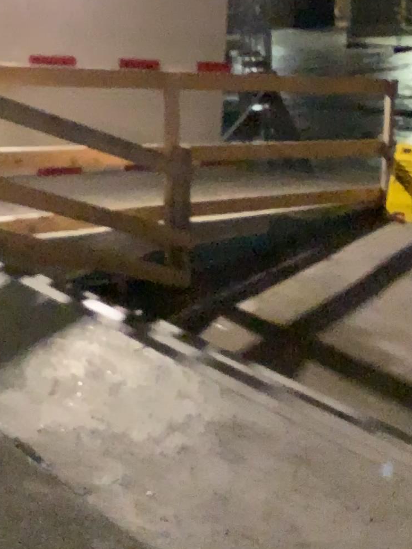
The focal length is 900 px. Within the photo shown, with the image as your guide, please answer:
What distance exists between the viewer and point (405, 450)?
2807 millimetres

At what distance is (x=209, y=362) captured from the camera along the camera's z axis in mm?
3377

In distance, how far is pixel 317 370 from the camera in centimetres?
484

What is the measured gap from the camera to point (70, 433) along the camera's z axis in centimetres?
280

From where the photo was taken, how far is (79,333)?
3.61 meters

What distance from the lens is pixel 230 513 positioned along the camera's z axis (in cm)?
234

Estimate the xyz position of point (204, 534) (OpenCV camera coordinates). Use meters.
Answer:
(0.00, 0.63, 2.27)

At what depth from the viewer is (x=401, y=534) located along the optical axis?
2.22m

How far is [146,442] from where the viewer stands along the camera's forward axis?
8.92 feet

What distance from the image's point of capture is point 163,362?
10.8ft
